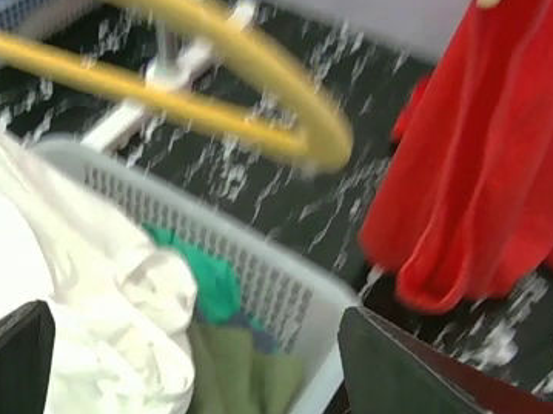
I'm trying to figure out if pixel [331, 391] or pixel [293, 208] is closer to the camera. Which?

That would be pixel [331, 391].

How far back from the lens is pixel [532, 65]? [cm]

Maybe 33.6 centimeters.

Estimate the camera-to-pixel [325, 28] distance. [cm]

I'd say 87.2 centimeters.

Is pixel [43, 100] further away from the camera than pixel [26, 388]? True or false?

True

